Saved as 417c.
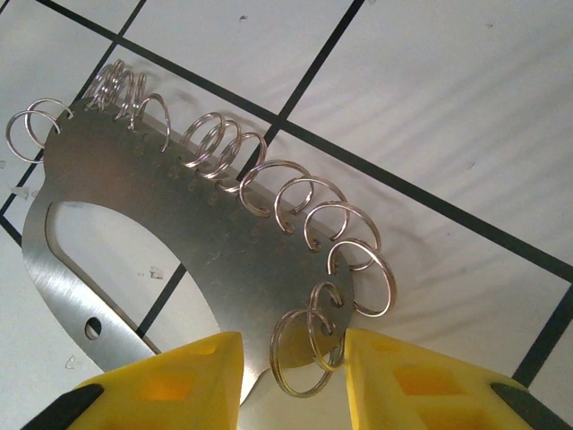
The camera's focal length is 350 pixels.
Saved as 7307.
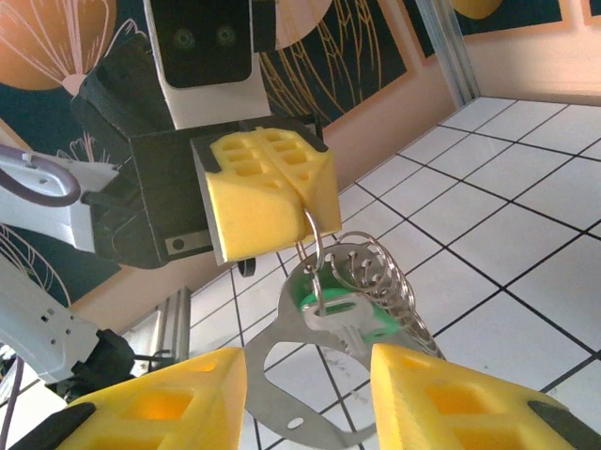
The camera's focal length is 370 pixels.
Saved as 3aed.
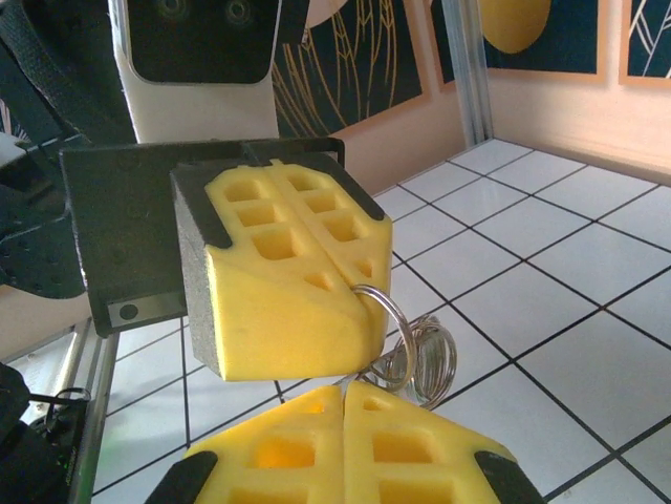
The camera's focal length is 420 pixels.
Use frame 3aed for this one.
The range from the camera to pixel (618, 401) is 11.9 inches.
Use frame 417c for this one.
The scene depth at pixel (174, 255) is 5.0 inches.
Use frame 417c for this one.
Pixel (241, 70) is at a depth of 5.4 inches.
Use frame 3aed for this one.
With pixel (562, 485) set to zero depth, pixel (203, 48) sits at -6.0 inches.
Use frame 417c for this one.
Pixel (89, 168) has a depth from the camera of 5.9 inches.
